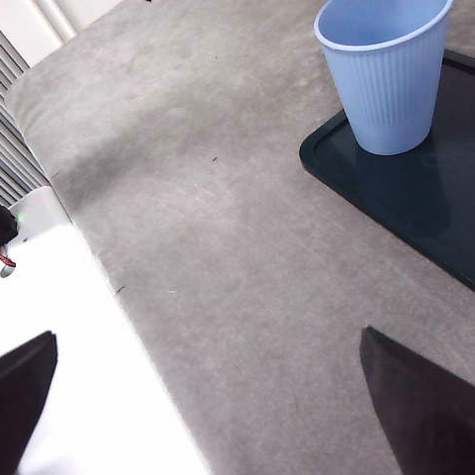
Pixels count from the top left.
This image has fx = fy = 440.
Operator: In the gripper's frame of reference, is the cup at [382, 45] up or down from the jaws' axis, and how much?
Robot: Move 8.2 centimeters up.
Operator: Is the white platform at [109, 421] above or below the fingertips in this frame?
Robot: The white platform at [109, 421] appears below the fingertips in the frame.
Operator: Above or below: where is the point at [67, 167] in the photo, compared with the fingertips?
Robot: The point at [67, 167] appears above the fingertips in the photo.
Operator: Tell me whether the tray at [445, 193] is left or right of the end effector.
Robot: From what I can see, right.
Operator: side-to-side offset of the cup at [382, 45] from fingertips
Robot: My estimate is 10.3 centimeters right.
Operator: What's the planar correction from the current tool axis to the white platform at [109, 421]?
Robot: I'd say 7.2 centimeters left and 16.8 centimeters down.
